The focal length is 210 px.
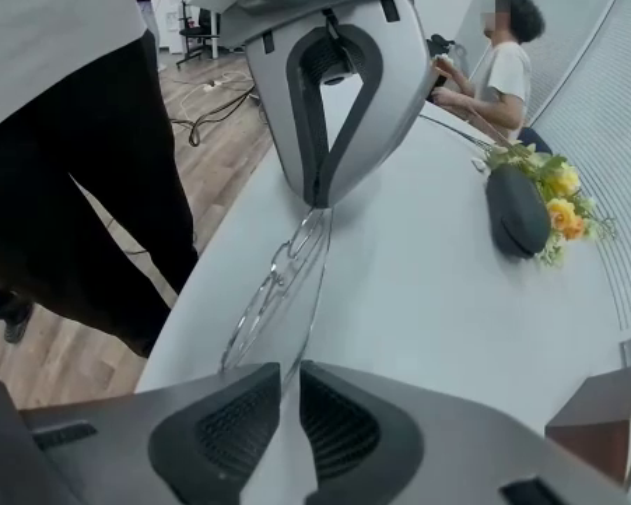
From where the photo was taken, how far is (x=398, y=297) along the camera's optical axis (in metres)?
0.157

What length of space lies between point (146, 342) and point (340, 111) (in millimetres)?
574

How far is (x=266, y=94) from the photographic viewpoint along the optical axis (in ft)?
0.325

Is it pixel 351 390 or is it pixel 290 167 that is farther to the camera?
pixel 290 167

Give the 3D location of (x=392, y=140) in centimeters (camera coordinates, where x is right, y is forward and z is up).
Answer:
(3.6, 9.0, 5.1)

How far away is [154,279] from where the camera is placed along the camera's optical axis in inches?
29.54

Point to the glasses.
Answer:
(265, 298)

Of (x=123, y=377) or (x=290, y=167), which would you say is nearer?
(x=290, y=167)

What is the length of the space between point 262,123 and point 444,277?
1.671 meters

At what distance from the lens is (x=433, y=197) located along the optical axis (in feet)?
0.759

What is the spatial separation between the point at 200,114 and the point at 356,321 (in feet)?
6.676

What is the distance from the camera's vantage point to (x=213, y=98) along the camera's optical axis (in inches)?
63.50

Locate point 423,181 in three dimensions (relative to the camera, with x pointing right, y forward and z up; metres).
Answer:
(0.132, 0.243, 0.087)

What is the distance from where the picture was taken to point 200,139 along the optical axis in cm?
125.3

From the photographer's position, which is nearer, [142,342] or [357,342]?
[357,342]

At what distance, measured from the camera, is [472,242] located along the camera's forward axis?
0.212 metres

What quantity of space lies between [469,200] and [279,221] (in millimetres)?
253

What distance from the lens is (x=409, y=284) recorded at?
165 mm
